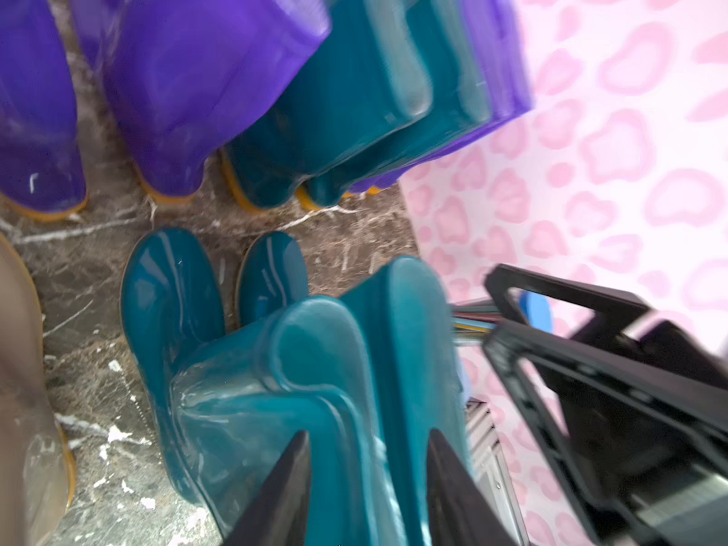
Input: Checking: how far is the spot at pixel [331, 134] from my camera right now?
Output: about 238 millimetres
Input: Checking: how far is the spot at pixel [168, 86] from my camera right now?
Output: about 208 millimetres
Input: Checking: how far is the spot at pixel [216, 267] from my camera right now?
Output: about 362 millimetres
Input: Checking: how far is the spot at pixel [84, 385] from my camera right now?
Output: about 274 millimetres
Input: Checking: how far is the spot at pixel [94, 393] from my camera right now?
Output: about 277 millimetres
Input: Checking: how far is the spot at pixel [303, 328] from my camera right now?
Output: about 116 millimetres
